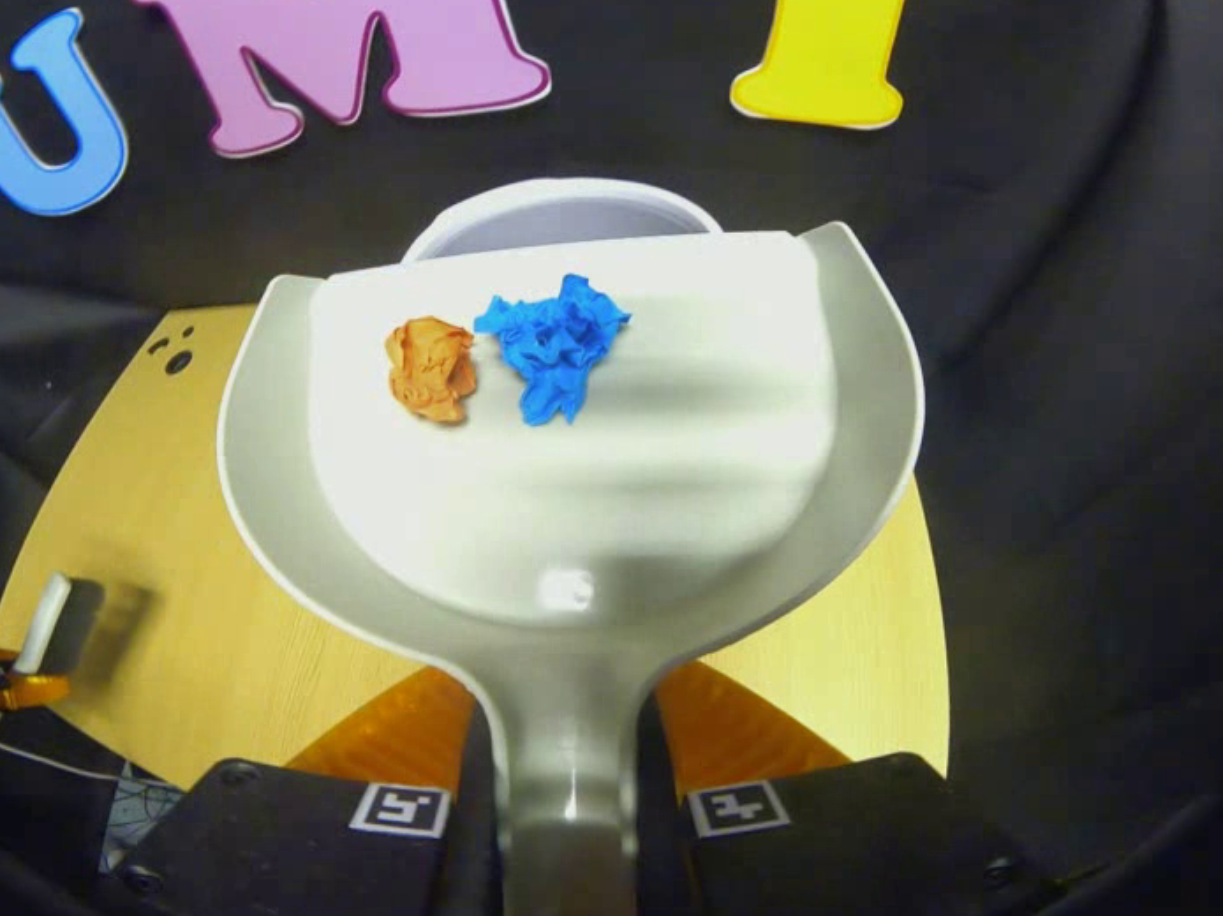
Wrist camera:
The blue scrap seen at 550,346 is offset from the orange scrap seen at 430,367, in the camera's directions, by 3.6 cm right, 0.7 cm up and 0.3 cm forward.
With respect to the dustpan, the orange scrap seen at 430,367 is positioned to the left in the frame.
Sliding the blue scrap seen at 550,346 over to the dustpan would move it in the image in this vertical direction: down.
